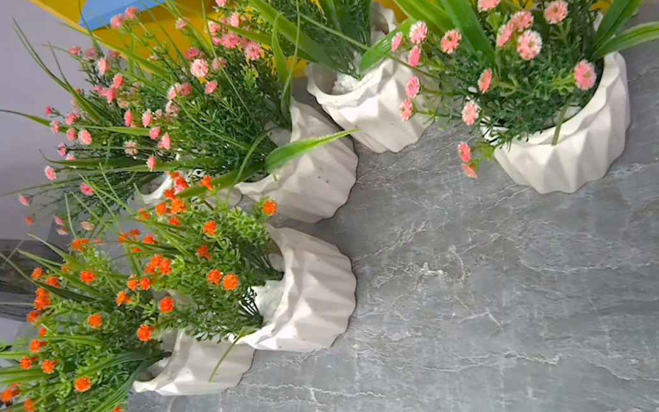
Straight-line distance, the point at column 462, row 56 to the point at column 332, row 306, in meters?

Just about 0.20 meters.

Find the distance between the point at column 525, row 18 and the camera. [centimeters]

18 centimeters.

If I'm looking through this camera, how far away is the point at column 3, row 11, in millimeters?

I'd estimate 721 millimeters.

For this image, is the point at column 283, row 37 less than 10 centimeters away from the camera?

no

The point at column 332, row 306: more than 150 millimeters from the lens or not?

yes

